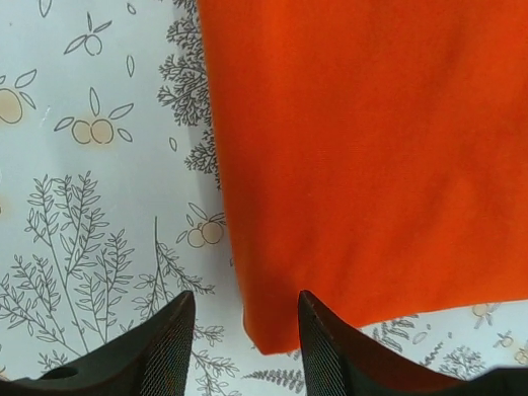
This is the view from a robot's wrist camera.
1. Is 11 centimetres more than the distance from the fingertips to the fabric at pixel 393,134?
yes
